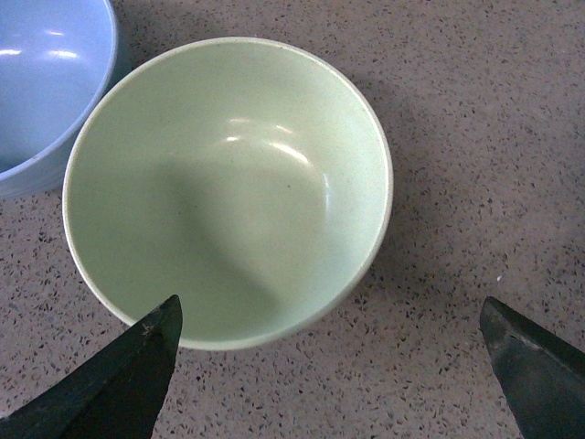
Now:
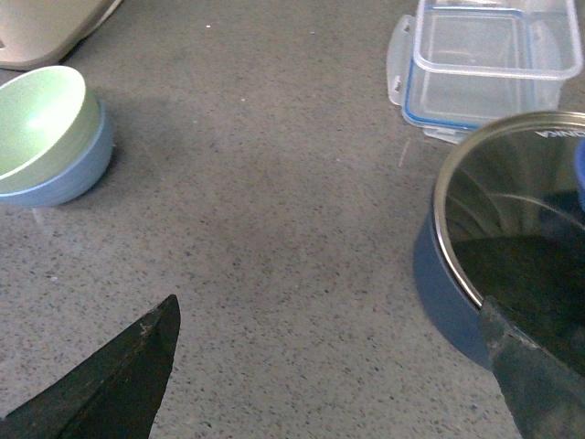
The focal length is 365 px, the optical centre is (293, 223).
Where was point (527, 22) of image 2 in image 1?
out of view
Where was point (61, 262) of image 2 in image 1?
[59, 292]
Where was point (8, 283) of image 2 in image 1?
out of view
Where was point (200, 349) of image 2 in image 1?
out of view
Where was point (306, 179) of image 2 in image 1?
[462, 149]
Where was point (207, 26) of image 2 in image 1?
out of view
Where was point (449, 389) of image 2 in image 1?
out of view
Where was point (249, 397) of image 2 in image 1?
out of view
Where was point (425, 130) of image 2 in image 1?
out of view
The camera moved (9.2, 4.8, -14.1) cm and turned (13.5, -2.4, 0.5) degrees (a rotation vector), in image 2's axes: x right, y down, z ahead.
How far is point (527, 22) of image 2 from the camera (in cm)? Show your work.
Match in image 1: out of view, so can't triangulate
Estimated depth ≈ 41.3 cm
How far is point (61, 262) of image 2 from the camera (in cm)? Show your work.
Match in image 1: (59, 292)
Lens distortion: small
Corrected for the turn = (59, 292) rotated by (-13.5, 2.4, -0.5) degrees = (64, 386)
Shift in y = 386 − 262 = 124 px
Pixels from centre = 386 − 223 = 163 px
Depth = (focal length × move down − pixels from centre × move ahead) ÷ shift = (365 × 4.8 − 163 × (-14.1)) ÷ 124 = (1752 − (-2298.3)) ÷ 124 = 4050.3 ÷ 124 = 32.7 cm
